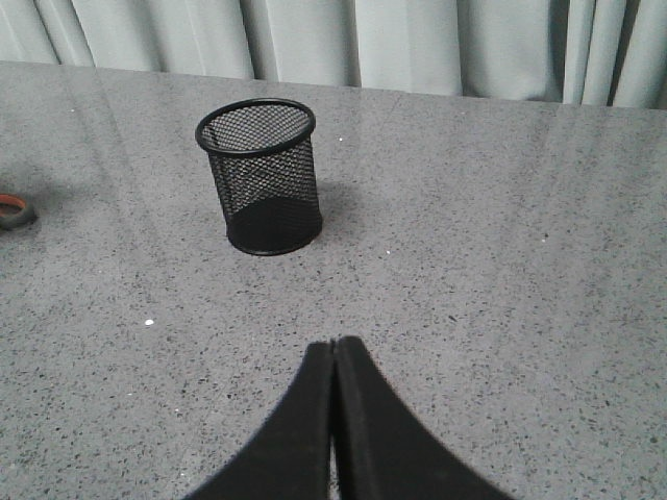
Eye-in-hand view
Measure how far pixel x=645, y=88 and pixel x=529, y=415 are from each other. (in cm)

48.0

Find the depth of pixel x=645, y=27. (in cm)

55.3

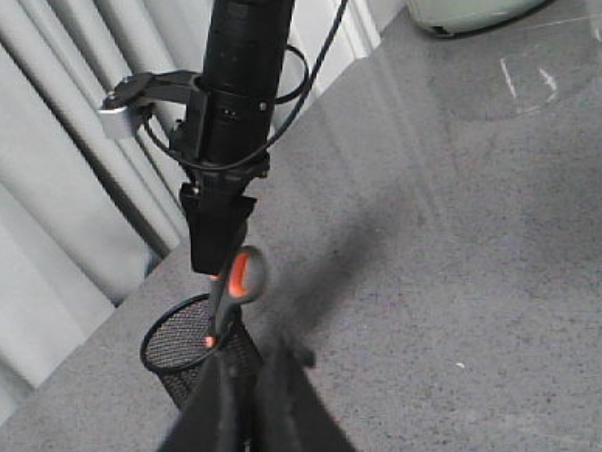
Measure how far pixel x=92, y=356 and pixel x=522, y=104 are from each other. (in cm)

56.6

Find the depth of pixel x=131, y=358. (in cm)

78.6

